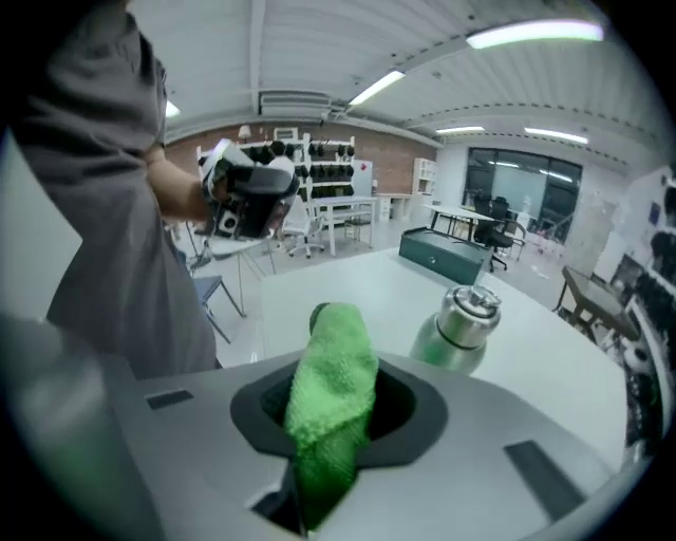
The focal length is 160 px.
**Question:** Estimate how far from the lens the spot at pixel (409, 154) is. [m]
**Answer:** 4.053 m

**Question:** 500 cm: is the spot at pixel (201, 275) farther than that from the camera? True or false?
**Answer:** false

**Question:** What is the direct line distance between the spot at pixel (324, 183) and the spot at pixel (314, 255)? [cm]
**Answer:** 176.2 cm

